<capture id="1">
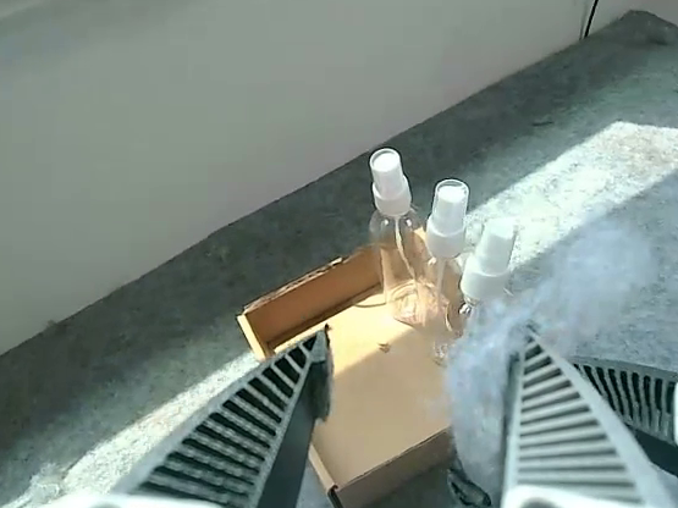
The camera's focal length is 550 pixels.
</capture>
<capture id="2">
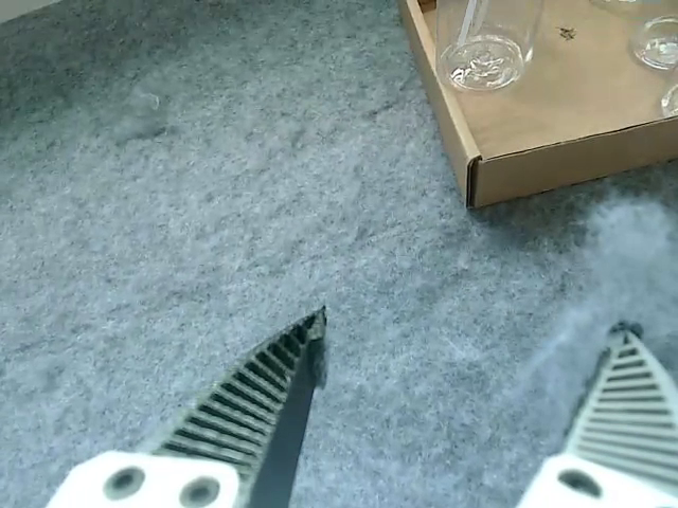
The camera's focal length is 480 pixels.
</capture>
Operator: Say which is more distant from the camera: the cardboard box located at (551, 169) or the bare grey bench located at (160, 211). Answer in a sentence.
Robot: The bare grey bench, it's more distant.
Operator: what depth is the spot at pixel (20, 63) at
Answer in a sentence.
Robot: I'd estimate 35.7 cm.
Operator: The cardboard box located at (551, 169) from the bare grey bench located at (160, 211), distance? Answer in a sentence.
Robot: It comes to 20.2 cm.
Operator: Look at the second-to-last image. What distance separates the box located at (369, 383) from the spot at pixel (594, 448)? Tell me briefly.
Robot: 27.7 cm or so.
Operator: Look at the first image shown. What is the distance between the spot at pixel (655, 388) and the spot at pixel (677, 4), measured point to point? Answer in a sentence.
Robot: It's about 63.9 cm.
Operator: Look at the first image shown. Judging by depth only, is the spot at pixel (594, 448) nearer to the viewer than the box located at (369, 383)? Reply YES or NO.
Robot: YES
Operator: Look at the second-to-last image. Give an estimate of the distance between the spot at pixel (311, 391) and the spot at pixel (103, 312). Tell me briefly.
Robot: Around 37.2 cm, point to point.
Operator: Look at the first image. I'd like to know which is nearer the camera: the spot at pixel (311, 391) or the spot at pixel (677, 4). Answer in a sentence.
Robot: The spot at pixel (311, 391) is in front.
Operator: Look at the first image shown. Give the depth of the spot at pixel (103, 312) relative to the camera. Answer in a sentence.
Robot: I'd estimate 44.4 cm.
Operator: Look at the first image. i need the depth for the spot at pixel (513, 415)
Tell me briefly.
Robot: Around 9.7 cm.
